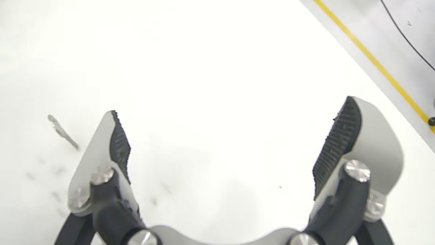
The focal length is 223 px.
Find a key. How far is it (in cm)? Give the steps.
Pixel: (64, 132)
Edge pixels: (47, 115), (77, 150)
Apparent size = sqrt((77 - 47)**2 + (150 - 115)**2) = 46 px
True size ~ 3.7 cm
Depth = focal length * true size / apparent size = 223 * 3.7 / 46 = 17.9 cm
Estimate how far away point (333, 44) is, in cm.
34.7
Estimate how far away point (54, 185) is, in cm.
15.8
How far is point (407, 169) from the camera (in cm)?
28.4
